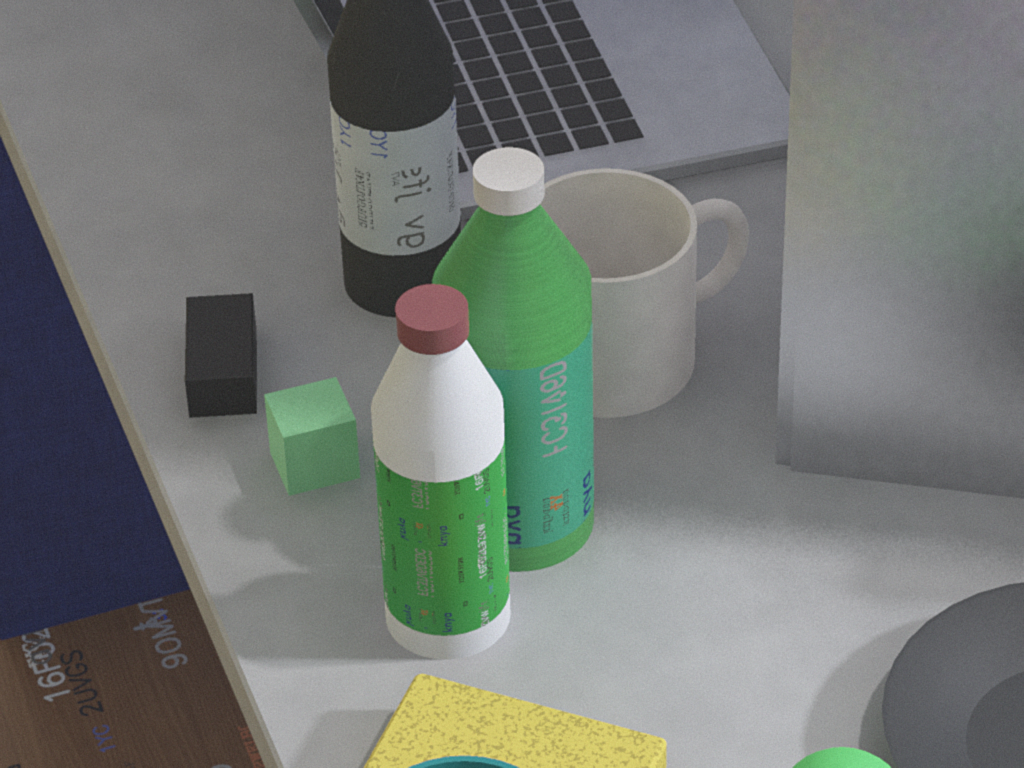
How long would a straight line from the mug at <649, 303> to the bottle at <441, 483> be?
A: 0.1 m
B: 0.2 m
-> B
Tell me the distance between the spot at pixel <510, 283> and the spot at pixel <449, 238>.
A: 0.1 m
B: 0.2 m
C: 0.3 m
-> B
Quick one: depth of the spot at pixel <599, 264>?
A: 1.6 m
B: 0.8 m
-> A
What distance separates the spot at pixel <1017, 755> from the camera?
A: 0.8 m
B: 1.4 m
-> B
